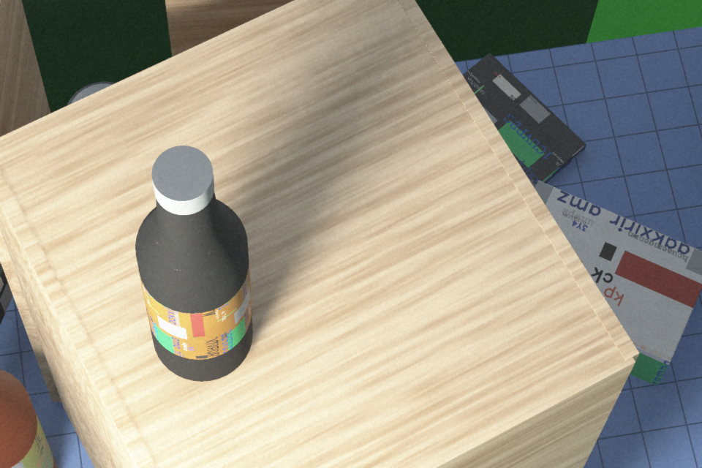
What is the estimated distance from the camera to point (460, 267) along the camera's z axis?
1.19 metres

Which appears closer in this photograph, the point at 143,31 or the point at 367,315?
the point at 367,315

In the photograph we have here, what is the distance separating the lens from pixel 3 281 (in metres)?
1.69

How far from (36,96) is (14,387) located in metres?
0.23

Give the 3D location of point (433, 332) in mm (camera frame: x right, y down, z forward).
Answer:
(50, 59, 1171)

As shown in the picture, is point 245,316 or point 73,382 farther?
point 73,382

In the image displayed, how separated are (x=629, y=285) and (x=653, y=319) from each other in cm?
3.6

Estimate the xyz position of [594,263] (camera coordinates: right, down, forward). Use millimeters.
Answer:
(210, 26, 1687)

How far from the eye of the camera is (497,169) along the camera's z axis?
1.21m

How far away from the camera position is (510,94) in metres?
1.81

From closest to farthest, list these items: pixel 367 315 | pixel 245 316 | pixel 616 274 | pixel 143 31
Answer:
pixel 245 316 < pixel 367 315 < pixel 616 274 < pixel 143 31

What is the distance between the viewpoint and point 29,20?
2.27 metres

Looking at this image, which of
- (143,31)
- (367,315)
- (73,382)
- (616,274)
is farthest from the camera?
(143,31)

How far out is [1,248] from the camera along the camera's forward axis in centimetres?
137.1

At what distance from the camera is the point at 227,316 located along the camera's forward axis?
107.0 centimetres

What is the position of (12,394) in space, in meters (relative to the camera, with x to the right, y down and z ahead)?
(-0.256, 0.122, 1.477)

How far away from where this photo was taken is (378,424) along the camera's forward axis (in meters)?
1.15

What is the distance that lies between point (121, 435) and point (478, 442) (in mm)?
209

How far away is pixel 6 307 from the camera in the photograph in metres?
1.72

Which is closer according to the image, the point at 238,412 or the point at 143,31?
the point at 238,412

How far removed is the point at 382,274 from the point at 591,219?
553mm

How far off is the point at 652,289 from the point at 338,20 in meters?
0.54

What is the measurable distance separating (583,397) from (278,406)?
185 millimetres
